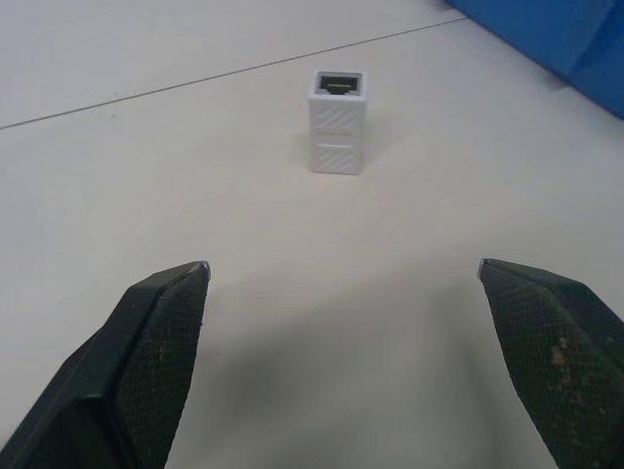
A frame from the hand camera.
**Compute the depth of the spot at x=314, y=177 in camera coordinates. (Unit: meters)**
roughly 0.157 m

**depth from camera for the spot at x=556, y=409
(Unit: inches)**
roughly 2.7 in

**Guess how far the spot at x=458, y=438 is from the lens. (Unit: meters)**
roughly 0.092 m

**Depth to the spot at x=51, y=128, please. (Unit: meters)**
roughly 0.178 m

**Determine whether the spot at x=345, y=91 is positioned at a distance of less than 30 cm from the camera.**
yes

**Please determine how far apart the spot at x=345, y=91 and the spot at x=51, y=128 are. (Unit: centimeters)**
roughly 13.5 cm

